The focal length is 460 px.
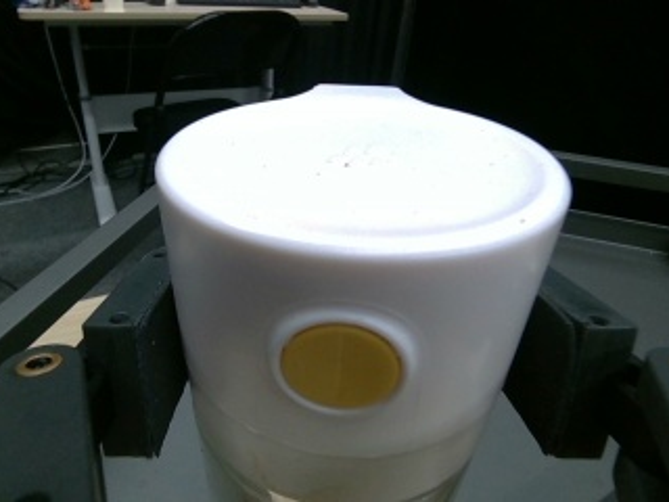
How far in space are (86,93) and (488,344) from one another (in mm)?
2338

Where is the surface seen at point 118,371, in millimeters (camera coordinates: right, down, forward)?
(-33, 19, 67)

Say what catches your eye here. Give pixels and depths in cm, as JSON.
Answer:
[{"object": "white jar lid", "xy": [362, 262], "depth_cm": 5.0}]

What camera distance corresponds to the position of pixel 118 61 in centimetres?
205.4

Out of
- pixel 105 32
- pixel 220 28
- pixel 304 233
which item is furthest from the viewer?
pixel 105 32

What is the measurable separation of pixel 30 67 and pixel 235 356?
94.71 inches

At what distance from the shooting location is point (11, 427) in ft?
0.169

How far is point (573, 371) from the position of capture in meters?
0.073

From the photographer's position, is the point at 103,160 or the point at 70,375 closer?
the point at 70,375

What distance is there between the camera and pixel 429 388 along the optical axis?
6.2 centimetres

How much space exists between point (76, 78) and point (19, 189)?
591 millimetres

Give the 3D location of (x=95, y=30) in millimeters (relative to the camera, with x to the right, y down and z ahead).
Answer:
(-1071, -988, 1937)

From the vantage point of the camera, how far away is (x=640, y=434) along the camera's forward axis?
67 mm

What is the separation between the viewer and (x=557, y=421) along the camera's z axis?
7.6cm

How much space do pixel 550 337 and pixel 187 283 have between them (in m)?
0.059

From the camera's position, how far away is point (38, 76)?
6.317 feet

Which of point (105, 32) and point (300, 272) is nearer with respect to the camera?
point (300, 272)

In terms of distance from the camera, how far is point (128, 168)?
2.320 meters
